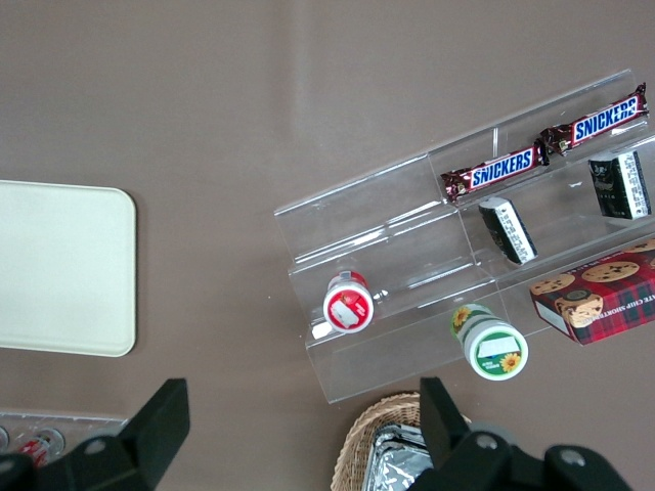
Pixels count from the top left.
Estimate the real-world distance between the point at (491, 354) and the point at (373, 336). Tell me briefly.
roughly 25.0 centimeters
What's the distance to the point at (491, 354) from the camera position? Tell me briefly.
Approximately 34.6 centimeters.
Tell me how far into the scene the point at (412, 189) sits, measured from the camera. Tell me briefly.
The point at (412, 189) sits about 56.8 centimeters away.
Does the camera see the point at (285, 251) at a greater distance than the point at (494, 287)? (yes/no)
Yes.
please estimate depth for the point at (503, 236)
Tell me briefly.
Roughly 45.0 centimeters.
